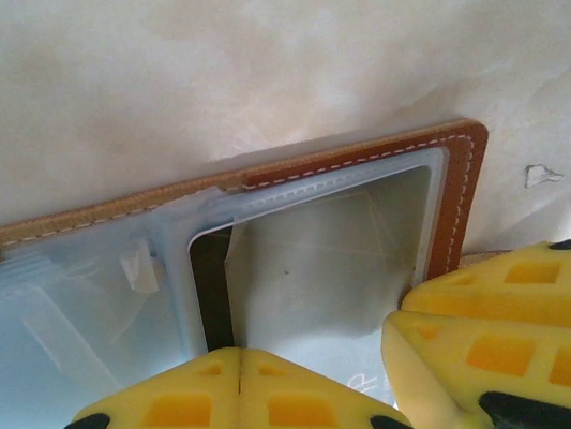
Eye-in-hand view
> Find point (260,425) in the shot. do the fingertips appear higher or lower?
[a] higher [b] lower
[a]
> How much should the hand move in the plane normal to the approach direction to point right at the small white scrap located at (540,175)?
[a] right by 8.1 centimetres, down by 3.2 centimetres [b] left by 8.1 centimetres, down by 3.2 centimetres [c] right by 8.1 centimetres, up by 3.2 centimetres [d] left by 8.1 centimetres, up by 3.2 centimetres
[c]
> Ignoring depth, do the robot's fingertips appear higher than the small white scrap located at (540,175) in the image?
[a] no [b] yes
[a]
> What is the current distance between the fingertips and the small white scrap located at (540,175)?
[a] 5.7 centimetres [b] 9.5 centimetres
[b]
